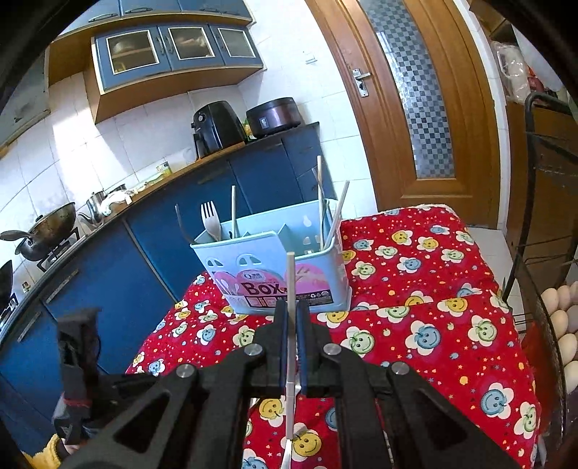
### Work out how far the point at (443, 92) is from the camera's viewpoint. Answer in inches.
28.7 in.

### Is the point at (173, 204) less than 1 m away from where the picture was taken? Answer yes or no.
Yes.

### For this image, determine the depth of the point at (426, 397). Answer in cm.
4.6 cm.

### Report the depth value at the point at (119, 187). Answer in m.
0.677 m.

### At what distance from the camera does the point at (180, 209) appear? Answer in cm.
66.8 cm.

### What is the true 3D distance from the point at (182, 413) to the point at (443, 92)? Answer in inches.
55.0 in.

